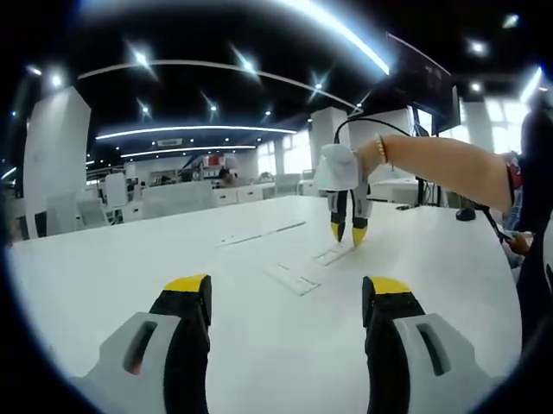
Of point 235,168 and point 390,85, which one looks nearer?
point 390,85

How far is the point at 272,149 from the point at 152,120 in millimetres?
3794

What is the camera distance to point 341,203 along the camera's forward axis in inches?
13.35

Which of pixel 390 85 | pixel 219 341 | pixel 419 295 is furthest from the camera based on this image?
pixel 390 85

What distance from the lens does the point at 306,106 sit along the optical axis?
4.35 m

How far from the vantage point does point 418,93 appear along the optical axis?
2695 millimetres

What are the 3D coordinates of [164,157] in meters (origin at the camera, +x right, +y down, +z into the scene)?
(-3.921, -1.448, 4.917)

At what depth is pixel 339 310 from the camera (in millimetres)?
177

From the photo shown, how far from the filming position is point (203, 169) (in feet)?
16.69

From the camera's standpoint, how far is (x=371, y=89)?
125.55 inches

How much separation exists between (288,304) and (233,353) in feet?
0.31

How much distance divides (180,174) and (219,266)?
5637mm

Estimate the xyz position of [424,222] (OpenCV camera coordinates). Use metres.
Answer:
(0.435, 0.066, 0.440)

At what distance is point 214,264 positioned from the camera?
0.32 meters

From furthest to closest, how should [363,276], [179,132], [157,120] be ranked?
[179,132] > [157,120] > [363,276]

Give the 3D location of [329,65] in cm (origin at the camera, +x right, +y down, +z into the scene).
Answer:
(81.9, -245.7, 255.6)

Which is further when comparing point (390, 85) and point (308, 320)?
point (390, 85)

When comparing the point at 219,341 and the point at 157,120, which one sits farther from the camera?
the point at 157,120

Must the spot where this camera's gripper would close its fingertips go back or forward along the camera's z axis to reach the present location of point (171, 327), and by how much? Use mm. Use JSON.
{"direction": "back", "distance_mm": 72}

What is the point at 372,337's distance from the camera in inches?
2.44

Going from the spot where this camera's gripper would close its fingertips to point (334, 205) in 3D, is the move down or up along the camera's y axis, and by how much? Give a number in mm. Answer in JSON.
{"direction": "up", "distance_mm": 43}

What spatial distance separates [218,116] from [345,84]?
329.1 centimetres

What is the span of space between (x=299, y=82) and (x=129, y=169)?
5.67 meters

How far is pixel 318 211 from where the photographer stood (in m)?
0.74

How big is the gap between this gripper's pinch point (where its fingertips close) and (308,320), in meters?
0.10

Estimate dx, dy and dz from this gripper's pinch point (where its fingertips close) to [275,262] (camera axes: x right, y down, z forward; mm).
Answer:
(-14, 63, 200)

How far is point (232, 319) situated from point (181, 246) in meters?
0.33
